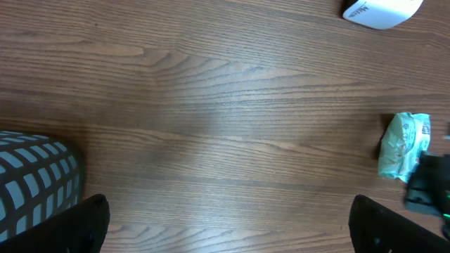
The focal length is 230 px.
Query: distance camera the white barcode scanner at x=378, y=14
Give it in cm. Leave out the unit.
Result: 34.2
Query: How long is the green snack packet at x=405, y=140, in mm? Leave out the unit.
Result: 107
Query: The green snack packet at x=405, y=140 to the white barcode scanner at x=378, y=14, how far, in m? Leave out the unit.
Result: 0.202
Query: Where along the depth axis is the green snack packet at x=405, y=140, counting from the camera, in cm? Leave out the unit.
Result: 36.1
